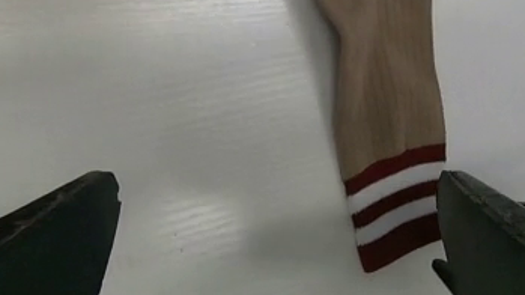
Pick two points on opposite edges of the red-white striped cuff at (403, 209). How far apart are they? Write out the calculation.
Actual span: about 5.9 cm
Opposite edges: (392, 158), (412, 251)
Span in pixels = sqrt((412 - 392)^2 + (251 - 158)^2) = 95 px
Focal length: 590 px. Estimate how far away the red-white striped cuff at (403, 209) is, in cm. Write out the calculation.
Depth = focal length * actual span / span in pixels = 590 * 5.9 / 95 = 36.6 cm
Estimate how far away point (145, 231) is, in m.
0.280
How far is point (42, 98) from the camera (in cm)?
25.4
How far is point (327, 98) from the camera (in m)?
0.320
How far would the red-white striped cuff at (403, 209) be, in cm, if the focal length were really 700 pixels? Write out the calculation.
Depth = focal length * actual span / span in pixels = 700 * 5.9 / 95 = 43.5 cm
